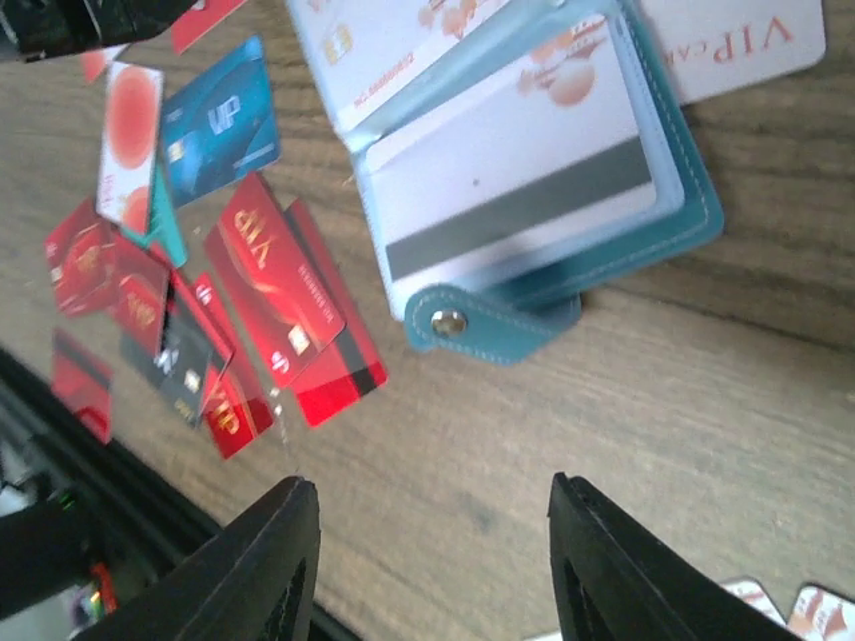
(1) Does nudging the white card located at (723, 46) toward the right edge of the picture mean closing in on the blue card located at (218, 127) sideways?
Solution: no
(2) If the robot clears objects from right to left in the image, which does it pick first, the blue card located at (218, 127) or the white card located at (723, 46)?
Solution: the white card
